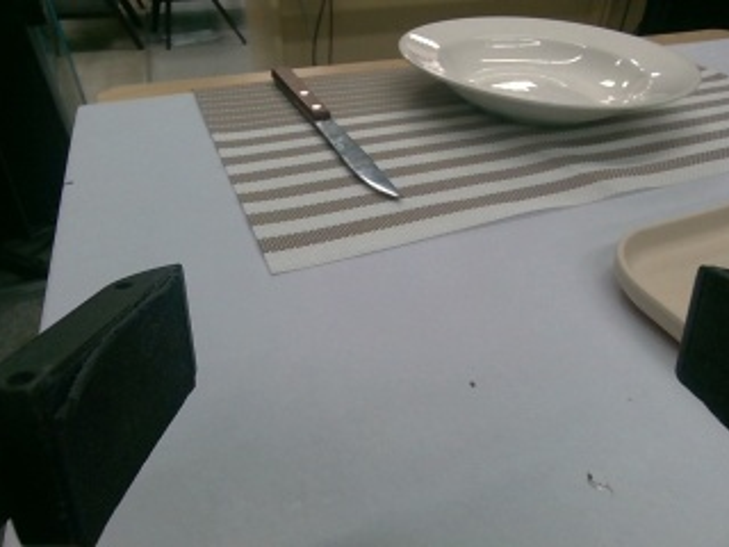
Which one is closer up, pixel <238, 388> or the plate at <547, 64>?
Pixel <238, 388>
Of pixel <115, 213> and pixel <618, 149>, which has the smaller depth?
Pixel <115, 213>
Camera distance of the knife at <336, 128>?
31.9 cm
